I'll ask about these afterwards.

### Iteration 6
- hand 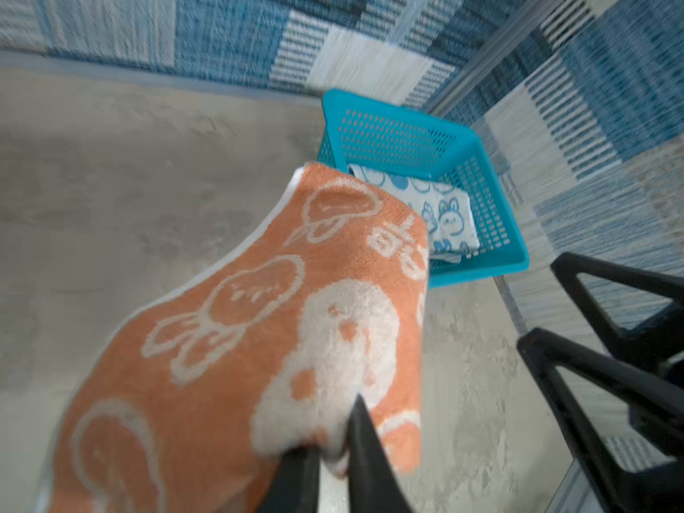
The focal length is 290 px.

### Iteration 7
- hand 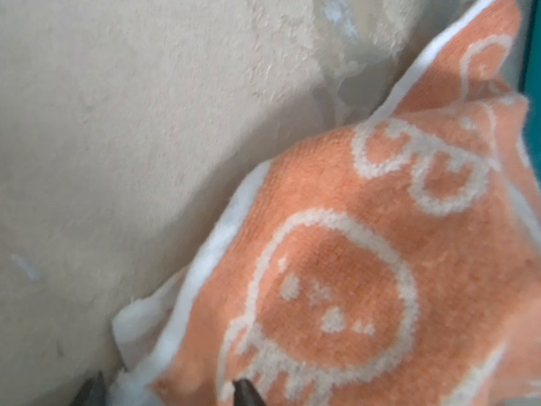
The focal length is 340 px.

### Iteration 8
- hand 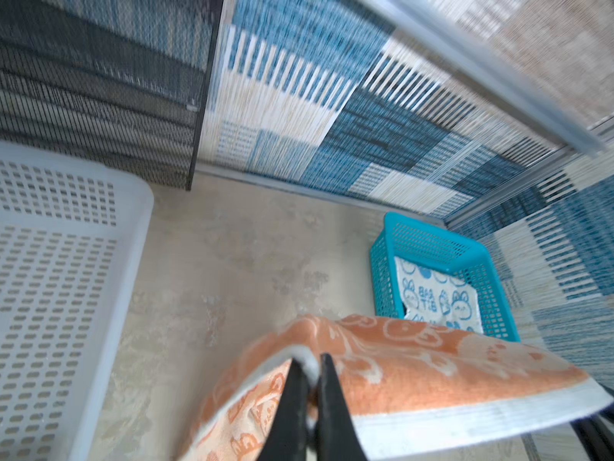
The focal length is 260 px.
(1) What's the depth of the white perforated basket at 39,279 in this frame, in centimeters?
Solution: 34.2cm
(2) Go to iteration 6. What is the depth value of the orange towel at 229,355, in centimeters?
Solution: 9.2cm
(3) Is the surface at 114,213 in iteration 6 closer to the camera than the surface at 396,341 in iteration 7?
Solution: No
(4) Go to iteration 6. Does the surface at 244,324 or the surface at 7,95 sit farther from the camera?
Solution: The surface at 7,95
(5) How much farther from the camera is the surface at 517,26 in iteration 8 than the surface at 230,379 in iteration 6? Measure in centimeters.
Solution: 27.9cm
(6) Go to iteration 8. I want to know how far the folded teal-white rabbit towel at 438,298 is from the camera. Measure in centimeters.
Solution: 61.1cm
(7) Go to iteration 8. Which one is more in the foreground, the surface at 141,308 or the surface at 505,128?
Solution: The surface at 141,308
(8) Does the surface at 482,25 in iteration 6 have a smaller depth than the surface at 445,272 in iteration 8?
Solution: Yes
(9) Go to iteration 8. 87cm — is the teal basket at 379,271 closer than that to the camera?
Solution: Yes
